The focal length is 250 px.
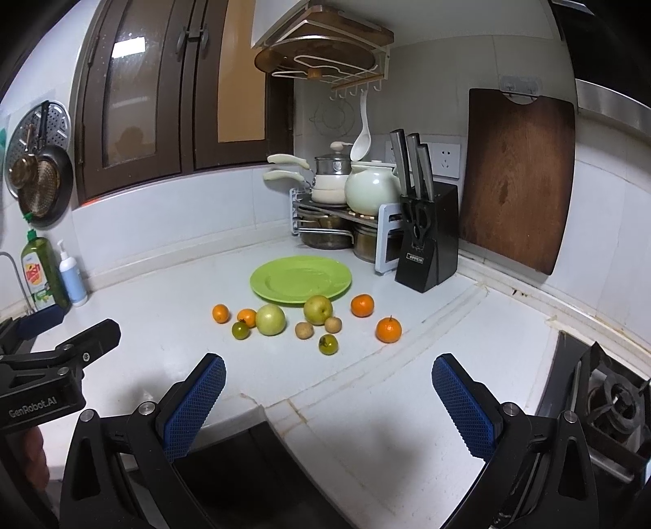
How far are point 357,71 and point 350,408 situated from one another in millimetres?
762

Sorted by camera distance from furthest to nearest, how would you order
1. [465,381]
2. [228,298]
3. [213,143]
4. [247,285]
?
[213,143] > [247,285] > [228,298] > [465,381]

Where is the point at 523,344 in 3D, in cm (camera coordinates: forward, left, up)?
(34.5, -35.2, -11.7)

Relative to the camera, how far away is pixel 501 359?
1.054ft

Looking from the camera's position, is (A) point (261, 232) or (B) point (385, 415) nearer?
(B) point (385, 415)

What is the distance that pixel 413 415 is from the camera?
25.5 cm

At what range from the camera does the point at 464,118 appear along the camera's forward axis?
1.484ft

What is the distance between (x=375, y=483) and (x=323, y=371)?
17.1 cm

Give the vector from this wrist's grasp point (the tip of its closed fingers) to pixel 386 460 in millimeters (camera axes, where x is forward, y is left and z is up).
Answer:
(77, -58, -150)

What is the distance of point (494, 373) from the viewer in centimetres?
29.9

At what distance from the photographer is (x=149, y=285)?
0.54 metres

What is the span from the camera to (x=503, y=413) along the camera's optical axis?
0.06 m

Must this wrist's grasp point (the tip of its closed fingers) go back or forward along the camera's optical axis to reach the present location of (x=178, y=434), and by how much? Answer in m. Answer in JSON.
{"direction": "back", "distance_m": 0.068}

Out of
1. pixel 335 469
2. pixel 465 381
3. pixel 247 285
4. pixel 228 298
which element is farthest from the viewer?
pixel 247 285

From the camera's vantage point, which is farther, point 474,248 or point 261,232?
point 261,232

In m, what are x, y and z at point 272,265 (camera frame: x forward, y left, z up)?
(0.600, 0.138, 0.035)

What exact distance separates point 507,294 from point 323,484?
56.2 cm

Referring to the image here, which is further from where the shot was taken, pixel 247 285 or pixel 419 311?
pixel 247 285

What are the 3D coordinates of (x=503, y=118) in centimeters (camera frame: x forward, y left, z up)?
(36.2, -37.9, 35.2)

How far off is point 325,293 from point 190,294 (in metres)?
0.31

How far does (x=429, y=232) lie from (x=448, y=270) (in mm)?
145

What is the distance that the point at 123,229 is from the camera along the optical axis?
523mm

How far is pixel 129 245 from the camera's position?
0.55 meters

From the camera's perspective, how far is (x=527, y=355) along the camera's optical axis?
0.32 m

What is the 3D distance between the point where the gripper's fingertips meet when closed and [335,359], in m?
0.23

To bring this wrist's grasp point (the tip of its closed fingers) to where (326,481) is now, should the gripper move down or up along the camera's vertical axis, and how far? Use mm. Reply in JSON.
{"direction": "down", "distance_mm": 160}

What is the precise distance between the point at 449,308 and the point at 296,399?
0.34 m
